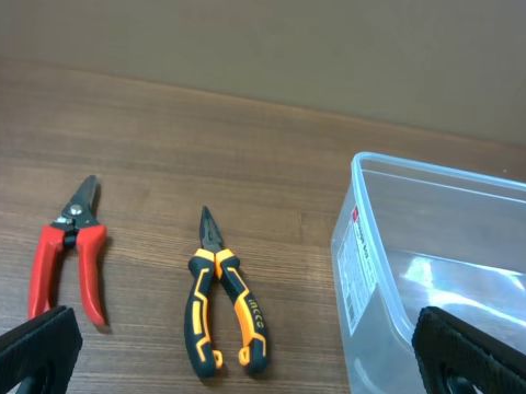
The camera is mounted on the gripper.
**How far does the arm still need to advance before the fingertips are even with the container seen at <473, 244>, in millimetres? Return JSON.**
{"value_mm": 223}

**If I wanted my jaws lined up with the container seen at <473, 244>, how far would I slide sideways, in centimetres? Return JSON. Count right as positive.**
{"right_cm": 22.2}

